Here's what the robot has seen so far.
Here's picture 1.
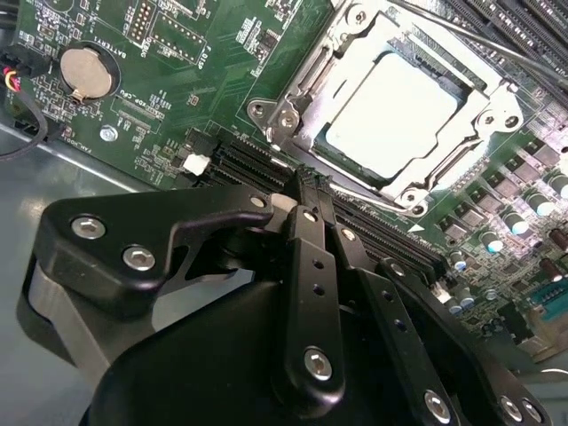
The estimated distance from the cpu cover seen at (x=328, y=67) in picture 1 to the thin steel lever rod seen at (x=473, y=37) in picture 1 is 5.5 cm.
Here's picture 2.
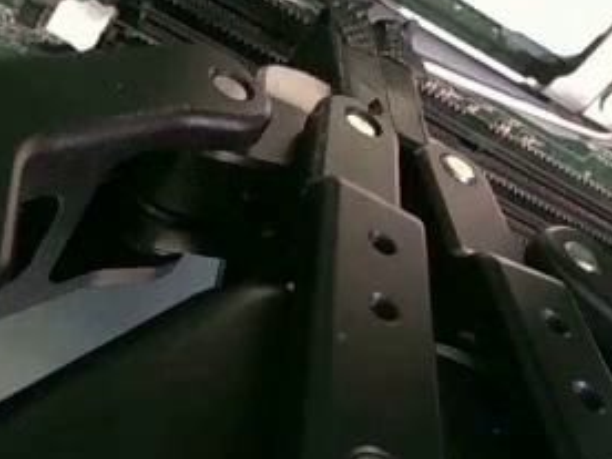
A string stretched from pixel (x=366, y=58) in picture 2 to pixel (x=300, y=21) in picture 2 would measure 2.3 cm.
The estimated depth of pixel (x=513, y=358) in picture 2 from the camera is 9.0 cm.
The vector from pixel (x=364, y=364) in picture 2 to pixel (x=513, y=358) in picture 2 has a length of 2.1 cm.
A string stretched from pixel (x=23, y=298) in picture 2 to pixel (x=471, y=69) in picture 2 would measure 9.9 cm.
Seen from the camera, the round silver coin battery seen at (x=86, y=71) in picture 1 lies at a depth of 13.8 cm.
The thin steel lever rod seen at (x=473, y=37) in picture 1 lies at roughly 13.1 cm from the camera.
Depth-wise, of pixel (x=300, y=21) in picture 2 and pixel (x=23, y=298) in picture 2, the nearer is pixel (x=23, y=298) in picture 2.
